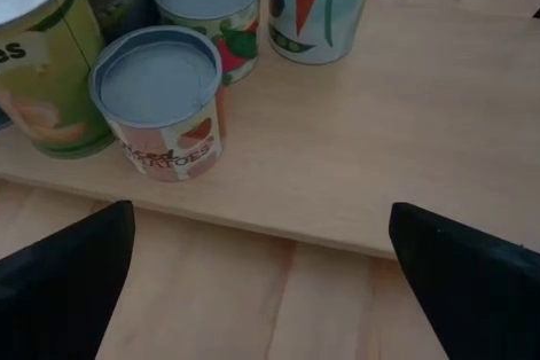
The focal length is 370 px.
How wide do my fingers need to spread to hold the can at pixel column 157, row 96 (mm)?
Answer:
about 57 mm
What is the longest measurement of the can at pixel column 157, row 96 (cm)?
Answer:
about 8.4 cm
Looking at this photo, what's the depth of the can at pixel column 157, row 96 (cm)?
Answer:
about 18.2 cm
